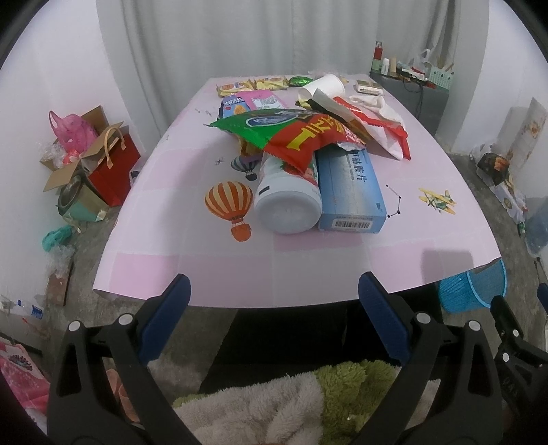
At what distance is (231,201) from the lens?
10.20 inches

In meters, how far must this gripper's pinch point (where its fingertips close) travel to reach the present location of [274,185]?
0.09

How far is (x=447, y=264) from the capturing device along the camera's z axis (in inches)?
7.23

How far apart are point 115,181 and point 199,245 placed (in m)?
1.05

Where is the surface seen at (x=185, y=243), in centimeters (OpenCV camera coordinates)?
(-10.4, 3.0, 22.6)

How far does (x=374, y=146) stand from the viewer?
316 millimetres

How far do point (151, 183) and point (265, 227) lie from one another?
208 millimetres

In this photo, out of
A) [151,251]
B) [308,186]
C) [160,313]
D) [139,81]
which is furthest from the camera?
[139,81]

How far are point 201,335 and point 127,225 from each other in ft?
1.75

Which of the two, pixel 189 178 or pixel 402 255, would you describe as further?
pixel 189 178

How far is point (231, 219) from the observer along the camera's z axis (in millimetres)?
243

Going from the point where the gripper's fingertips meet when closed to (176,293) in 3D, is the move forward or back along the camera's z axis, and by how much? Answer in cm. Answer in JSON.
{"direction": "back", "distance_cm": 3.9}

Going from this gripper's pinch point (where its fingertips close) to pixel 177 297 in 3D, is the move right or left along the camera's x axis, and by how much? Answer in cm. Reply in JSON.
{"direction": "left", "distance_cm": 4.8}

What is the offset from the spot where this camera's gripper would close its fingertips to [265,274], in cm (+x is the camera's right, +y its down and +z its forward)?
(-0.9, 2.1, 7.1)

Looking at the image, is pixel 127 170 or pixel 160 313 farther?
pixel 127 170

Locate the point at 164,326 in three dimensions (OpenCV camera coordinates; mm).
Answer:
(-49, 48, 74)

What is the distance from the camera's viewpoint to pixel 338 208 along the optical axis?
20.6 cm

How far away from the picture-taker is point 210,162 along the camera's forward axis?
1.015ft

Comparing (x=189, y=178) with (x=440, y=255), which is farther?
(x=189, y=178)

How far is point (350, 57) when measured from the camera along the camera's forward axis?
2.813 feet

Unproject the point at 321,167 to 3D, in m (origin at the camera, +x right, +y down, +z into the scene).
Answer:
(0.054, -0.060, 0.242)

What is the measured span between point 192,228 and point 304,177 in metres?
0.14

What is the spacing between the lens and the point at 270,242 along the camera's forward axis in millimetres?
222

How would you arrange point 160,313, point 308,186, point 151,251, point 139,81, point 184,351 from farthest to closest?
point 139,81, point 184,351, point 151,251, point 308,186, point 160,313

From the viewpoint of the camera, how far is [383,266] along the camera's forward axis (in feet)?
0.64

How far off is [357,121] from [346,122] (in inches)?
0.63

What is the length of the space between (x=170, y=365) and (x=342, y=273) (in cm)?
71.9
